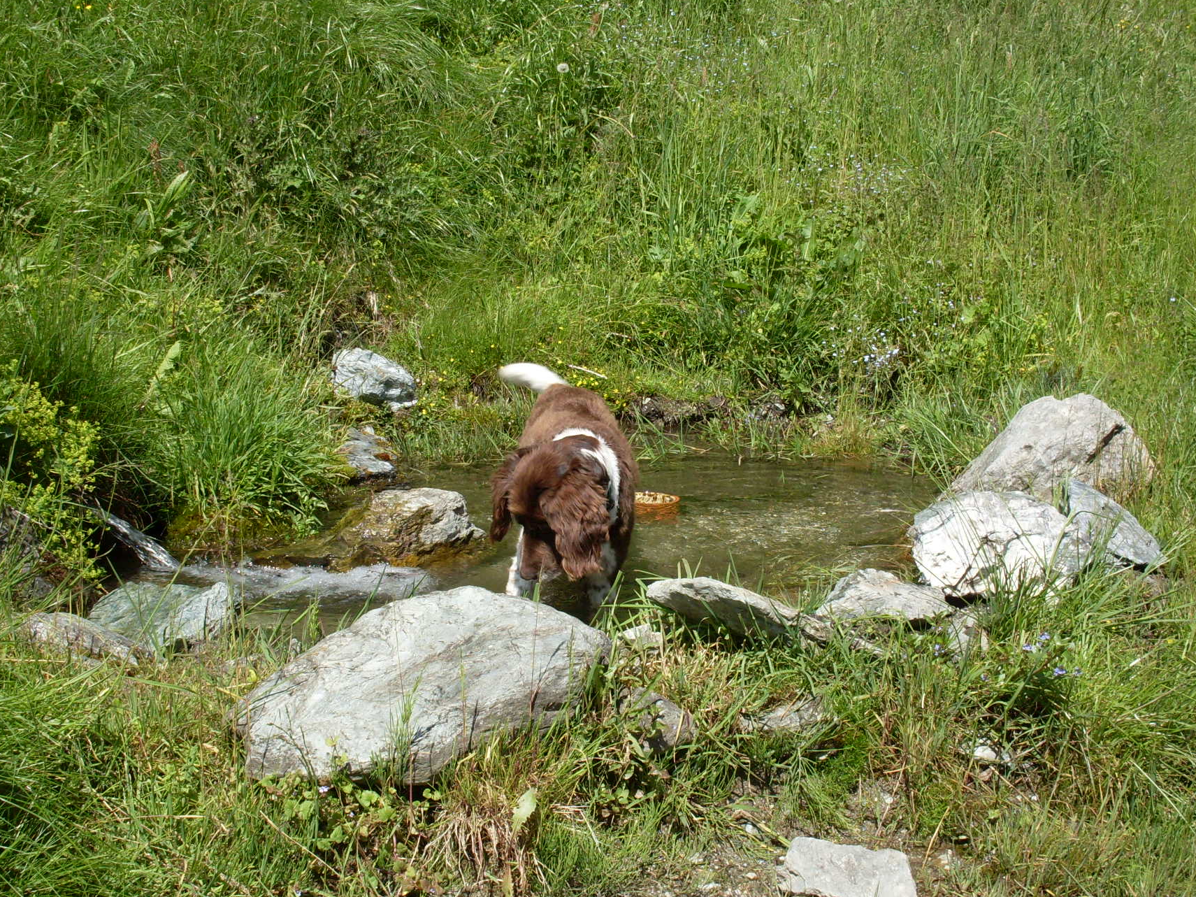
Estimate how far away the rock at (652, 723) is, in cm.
280.0
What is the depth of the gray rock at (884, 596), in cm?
340.0
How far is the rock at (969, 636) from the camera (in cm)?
330.0
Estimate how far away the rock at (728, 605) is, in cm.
325.0
